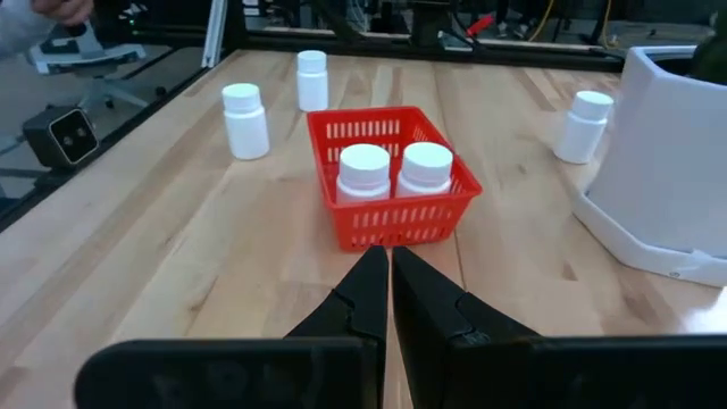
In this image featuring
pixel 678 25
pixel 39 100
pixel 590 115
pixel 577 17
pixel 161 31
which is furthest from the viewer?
pixel 678 25

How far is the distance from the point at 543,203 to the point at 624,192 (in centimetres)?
7.6

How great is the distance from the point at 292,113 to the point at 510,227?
31.2 centimetres

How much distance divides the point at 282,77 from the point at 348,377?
61.6cm

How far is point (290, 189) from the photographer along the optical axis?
353 millimetres

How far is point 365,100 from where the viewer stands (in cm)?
53.0

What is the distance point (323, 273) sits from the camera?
271 millimetres

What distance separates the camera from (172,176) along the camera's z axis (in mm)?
363

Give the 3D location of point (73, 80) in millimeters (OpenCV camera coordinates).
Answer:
(-1810, -774, 2300)

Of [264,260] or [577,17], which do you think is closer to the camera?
[264,260]

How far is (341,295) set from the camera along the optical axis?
0.07m

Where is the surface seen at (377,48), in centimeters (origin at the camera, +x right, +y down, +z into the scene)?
(3.1, -29.1, 69.4)

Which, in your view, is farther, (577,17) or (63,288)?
(577,17)

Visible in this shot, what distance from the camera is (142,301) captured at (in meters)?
0.24

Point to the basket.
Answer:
(391, 186)

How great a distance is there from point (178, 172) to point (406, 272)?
34.5 cm

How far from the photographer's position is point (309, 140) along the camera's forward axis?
1.414 ft

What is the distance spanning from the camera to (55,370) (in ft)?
0.68
